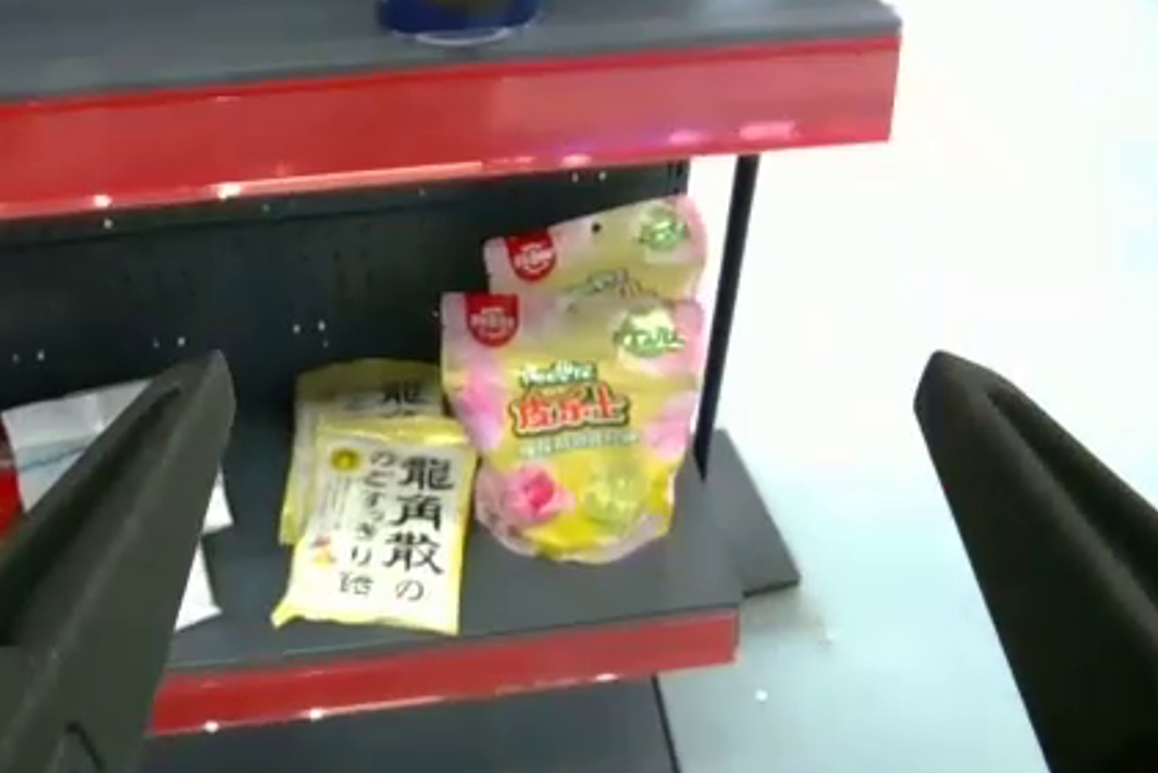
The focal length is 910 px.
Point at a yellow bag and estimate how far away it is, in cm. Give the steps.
Pixel: (378, 557)
Edge pixels: (306, 515), (465, 532)
Apparent size = sqrt((465 - 306)^2 + (532 - 515)^2) = 160 px
Actual size ≈ 12.2 cm
Distance = focal length * actual size / apparent size = 910 * 12.2 / 160 = 69.4 cm
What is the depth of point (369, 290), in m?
0.794
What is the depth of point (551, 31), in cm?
34.2
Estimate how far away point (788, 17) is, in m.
0.343
